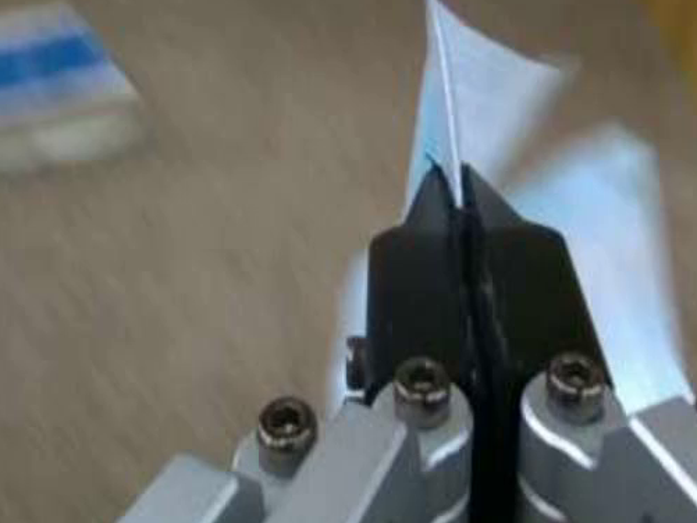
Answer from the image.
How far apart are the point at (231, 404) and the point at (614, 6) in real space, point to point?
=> Best guess: 21in.
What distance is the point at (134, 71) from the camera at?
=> About 20in from the camera.
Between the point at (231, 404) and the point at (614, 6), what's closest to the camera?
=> The point at (231, 404) is nearer the lens.
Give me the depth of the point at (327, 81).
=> 20in, roughly.
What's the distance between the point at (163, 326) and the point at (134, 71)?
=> That's roughly 8in.
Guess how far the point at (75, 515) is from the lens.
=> Roughly 11in from the viewpoint.
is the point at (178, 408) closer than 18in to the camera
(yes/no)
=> Yes.
